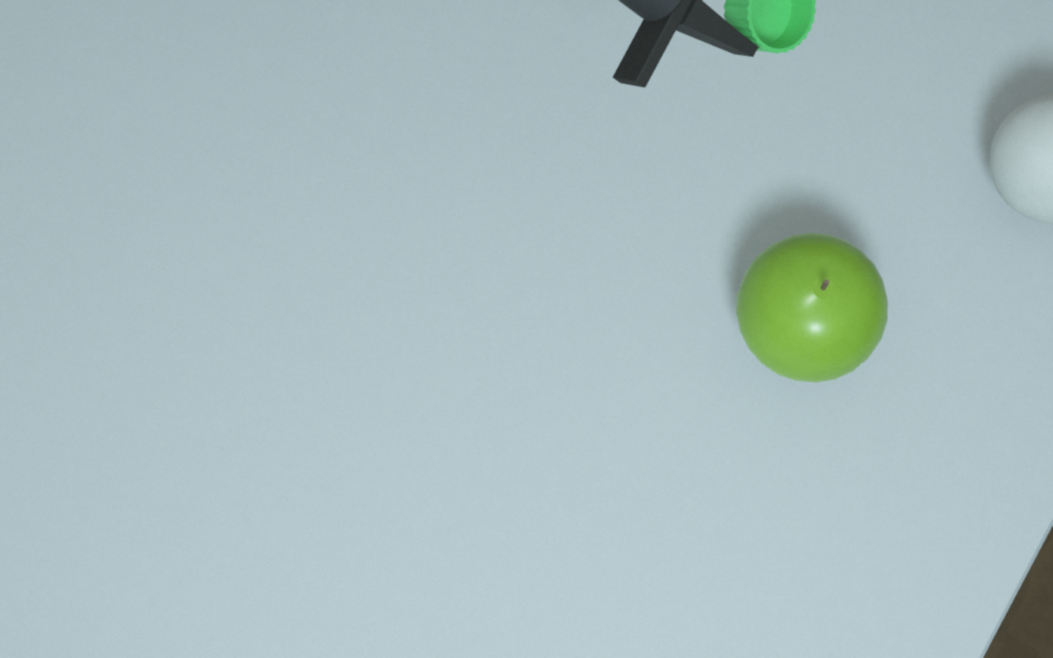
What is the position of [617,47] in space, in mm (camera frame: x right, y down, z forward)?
(49, -153, 889)

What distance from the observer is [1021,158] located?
0.81 meters

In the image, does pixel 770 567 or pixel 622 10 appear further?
pixel 622 10

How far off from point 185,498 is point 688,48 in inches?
14.10

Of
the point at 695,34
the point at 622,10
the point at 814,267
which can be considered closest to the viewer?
the point at 695,34

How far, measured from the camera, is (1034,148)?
80.8cm

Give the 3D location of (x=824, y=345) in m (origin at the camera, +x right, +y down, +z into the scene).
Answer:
(0.143, 0.008, 0.782)

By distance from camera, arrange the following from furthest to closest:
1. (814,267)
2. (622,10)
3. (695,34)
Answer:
(622,10), (814,267), (695,34)

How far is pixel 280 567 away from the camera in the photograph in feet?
2.68

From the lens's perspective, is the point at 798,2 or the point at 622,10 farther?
the point at 622,10

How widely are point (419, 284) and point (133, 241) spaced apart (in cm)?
15.3

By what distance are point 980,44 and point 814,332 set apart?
0.22 meters

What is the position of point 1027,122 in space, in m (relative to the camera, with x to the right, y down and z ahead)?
(0.250, -0.103, 0.815)

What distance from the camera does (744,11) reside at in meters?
0.73

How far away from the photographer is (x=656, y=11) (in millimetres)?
703

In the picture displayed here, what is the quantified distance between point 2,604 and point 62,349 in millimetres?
132

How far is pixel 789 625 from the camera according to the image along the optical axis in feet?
2.65

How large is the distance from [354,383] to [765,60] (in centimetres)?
28.2

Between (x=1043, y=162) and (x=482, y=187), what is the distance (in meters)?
0.28

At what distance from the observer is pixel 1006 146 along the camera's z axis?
82.1 centimetres

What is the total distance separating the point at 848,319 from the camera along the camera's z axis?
781mm

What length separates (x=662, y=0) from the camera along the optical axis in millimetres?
699
